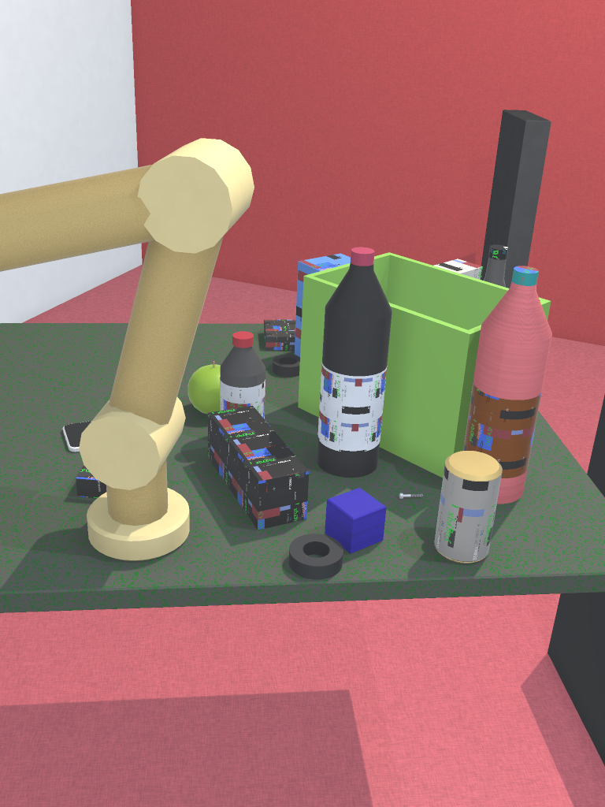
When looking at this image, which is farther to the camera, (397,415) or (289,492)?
(397,415)

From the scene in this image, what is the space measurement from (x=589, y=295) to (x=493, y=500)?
3.322 metres

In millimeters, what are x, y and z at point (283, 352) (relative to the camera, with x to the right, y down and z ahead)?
(-34, -94, 1572)

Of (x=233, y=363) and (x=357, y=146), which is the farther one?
(x=357, y=146)

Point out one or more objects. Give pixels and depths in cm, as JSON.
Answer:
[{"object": "cube", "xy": [355, 519], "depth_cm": 100.8}, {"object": "bottle", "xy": [510, 381], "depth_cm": 106.3}]

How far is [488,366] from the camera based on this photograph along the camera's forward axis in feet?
3.514

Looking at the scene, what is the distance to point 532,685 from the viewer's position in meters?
2.093

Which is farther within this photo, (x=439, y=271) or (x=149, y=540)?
(x=439, y=271)

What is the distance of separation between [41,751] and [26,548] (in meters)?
1.054

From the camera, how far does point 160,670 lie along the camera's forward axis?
208.6 centimetres

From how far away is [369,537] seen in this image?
3.400 ft

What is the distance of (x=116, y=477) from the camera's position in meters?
0.958

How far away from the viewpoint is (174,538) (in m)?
1.009

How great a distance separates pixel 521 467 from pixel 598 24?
3124 mm

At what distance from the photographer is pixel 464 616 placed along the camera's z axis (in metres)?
2.310

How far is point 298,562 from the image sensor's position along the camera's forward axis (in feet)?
3.220

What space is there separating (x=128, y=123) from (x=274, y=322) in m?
3.324

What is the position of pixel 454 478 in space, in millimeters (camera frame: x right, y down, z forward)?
(174, 86, 978)
